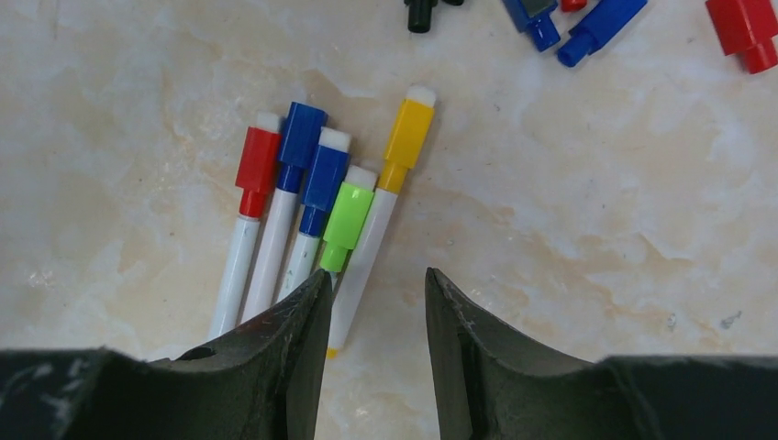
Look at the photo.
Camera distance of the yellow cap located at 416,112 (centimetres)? 14.6 centimetres.
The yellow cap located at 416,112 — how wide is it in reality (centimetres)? 1.2 centimetres.
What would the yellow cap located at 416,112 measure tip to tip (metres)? 0.041 metres.
